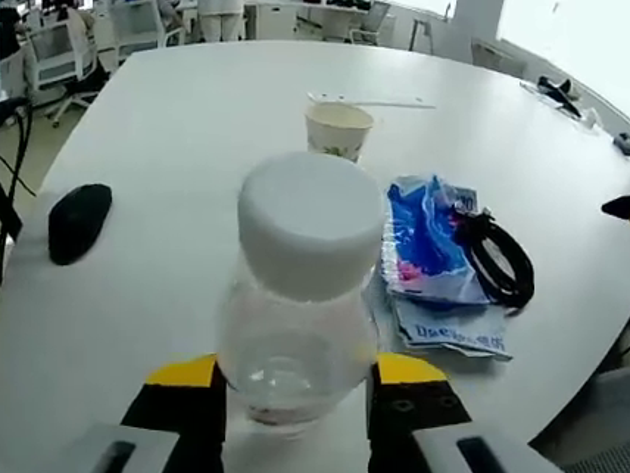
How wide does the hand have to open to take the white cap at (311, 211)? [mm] Looks like 28 millimetres.
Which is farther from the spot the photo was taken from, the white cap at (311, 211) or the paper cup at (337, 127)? The paper cup is the farther one.
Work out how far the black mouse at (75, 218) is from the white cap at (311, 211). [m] I get 0.295 metres.
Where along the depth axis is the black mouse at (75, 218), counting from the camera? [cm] The black mouse at (75, 218) sits about 25.2 centimetres away.
